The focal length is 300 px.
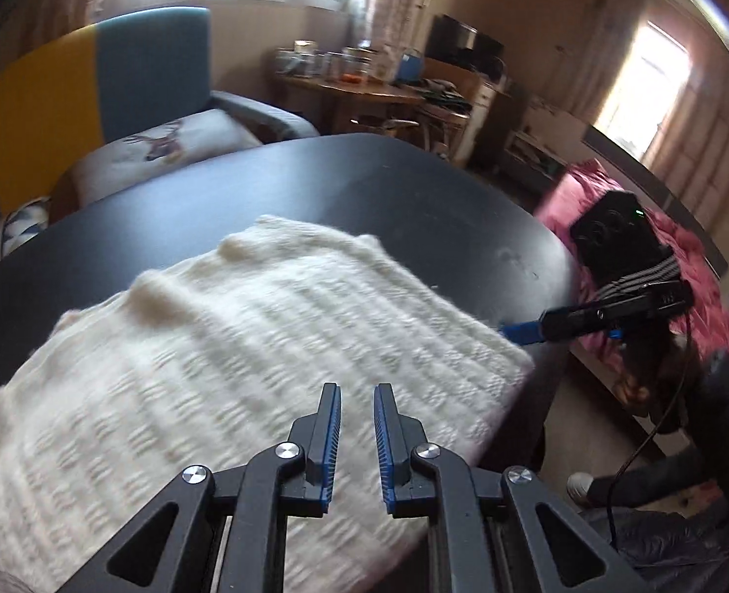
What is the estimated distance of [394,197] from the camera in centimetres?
43.8

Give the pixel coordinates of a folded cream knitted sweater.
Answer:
(226, 362)

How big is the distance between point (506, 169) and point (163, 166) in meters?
2.59

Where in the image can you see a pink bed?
[690,251]

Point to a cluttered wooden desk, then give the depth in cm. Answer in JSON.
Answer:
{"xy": [373, 91], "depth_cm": 106.8}

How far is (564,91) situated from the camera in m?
1.82

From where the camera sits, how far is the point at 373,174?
1.588 ft

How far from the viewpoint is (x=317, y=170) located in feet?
1.48

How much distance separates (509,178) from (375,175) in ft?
7.90

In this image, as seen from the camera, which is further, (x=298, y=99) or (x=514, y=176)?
(x=514, y=176)

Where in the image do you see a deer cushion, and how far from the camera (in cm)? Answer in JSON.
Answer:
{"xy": [167, 140], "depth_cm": 58.3}

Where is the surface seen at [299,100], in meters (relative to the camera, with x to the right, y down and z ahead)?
(-0.304, -0.949, 1.240)

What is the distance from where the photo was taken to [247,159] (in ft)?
1.45

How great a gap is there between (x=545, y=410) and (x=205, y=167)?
543 millimetres

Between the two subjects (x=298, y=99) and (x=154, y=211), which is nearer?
(x=154, y=211)

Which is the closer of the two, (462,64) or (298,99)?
(298,99)

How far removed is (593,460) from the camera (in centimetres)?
79.6

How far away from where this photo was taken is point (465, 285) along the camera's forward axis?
336 mm

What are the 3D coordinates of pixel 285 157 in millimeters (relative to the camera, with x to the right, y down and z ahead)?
(-130, -234, 467)

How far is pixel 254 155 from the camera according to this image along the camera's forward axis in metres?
0.46

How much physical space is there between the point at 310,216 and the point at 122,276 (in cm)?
22.7

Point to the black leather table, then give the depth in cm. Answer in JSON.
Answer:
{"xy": [412, 199], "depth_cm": 44.8}
